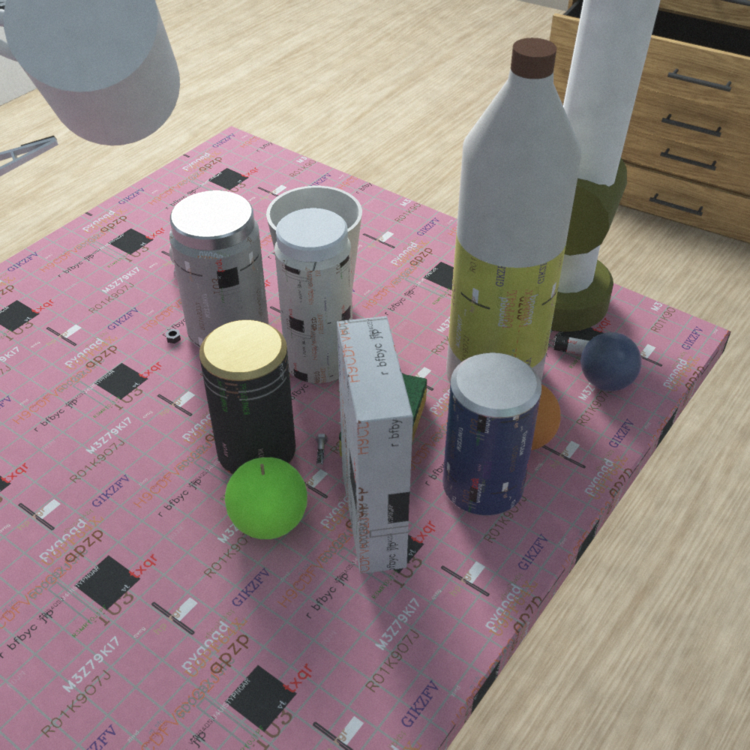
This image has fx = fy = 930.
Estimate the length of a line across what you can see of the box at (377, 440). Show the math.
True size ≈ 19.2 cm
Edges: (373, 317), (382, 570)
Size in pixels = √((382 - 373)² + (570 - 317)²) = 253 px
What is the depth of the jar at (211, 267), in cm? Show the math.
True size ≈ 7.6 cm
Edges: (176, 274), (261, 258)
Size in pixels = √((261 - 176)² + (274 - 258)²) = 86 px
Depth = focal length × true size / size in pixels = 930 × 7.6 / 86 = 82.2 cm
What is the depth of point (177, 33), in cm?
332.2
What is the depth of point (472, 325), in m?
0.770
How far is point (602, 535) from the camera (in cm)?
176.1
